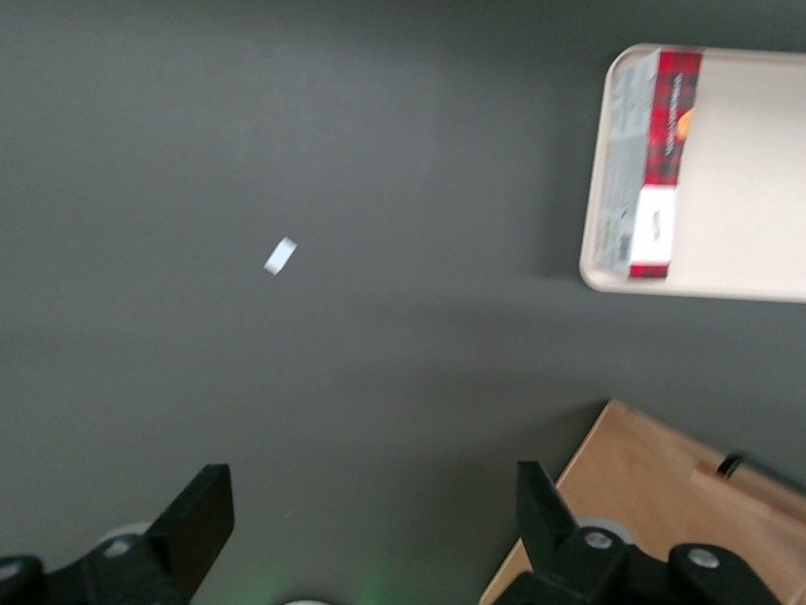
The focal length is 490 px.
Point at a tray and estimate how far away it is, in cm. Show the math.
Location: (744, 164)
Endpoints: (692, 295), (705, 49)
Apparent size = √((705 − 692)² + (295 − 49)²) = 246 px
Real size ≈ 27.3 cm
Distance from the camera = focal length × real size / apparent size = 490 × 27.3 / 246 = 54.4 cm
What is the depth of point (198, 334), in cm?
60.4
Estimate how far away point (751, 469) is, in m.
0.512
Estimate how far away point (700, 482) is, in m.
0.452
